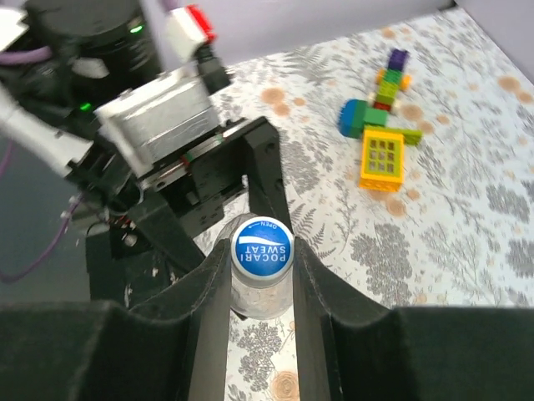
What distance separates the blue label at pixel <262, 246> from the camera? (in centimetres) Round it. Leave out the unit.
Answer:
14
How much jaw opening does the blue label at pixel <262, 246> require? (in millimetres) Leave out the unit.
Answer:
24
